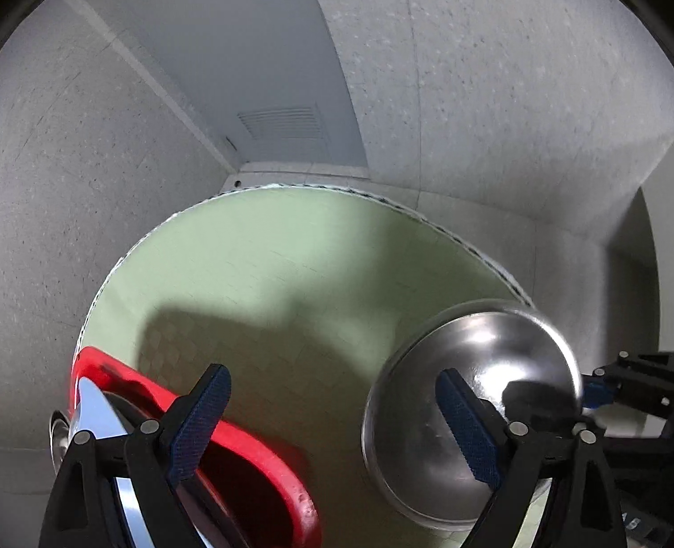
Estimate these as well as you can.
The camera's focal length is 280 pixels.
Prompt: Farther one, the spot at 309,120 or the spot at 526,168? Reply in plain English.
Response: That's the spot at 309,120.

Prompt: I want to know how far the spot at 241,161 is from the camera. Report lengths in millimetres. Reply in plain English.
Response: About 1399 millimetres from the camera.

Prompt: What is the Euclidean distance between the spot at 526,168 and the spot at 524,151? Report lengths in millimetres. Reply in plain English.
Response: Estimated: 69 millimetres.

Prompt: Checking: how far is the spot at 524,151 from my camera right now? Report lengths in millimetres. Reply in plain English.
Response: 619 millimetres from the camera.

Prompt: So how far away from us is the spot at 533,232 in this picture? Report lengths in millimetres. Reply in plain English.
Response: Around 831 millimetres.

